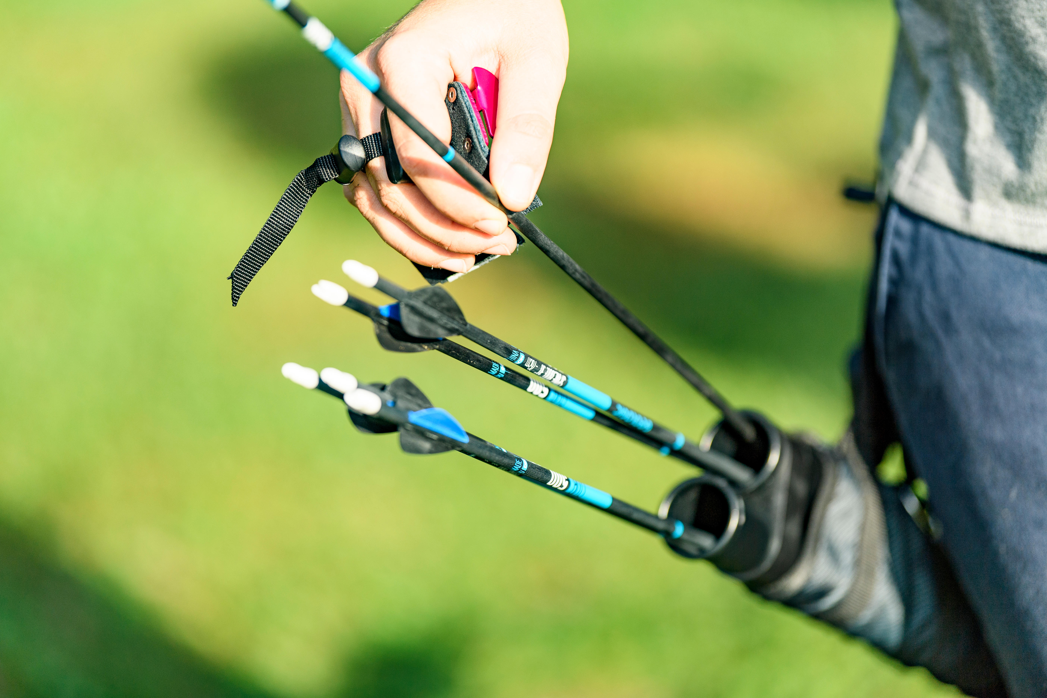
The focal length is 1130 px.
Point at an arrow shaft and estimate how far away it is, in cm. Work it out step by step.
Location: (535, 388)
Edges: (344, 303), (749, 476)
Size in the image = √((749 - 344)² + (476 - 303)²) = 440 px
True size ≈ 21.8 cm
Depth = focal length · true size / size in the image = 1130 · 21.8 / 440 = 56.0 cm
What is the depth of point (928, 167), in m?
0.619
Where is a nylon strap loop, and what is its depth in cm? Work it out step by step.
Location: (282, 221)
Edges: (232, 303), (330, 155)
Size in the image = √((330 - 232)² + (303 - 155)²) = 178 px
True size ≈ 8.3 cm
Depth = focal length · true size / size in the image = 1130 · 8.3 / 178 = 52.7 cm
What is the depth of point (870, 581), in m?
0.673
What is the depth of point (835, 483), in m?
0.684
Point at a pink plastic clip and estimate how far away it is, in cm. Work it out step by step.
Location: (486, 98)
Edges: (482, 68), (490, 138)
Size in the image = √((490 - 482)² + (138 - 68)²) = 70 px
True size ≈ 3.3 cm
Depth = focal length · true size / size in the image = 1130 · 3.3 / 70 = 53.3 cm
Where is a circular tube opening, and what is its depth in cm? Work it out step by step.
Location: (704, 512)
Edges: (666, 539), (734, 493)
Size in the image = √((734 - 666)² + (539 - 493)²) = 82 px
True size ≈ 4.8 cm
Depth = focal length · true size / size in the image = 1130 · 4.8 / 82 = 66.1 cm
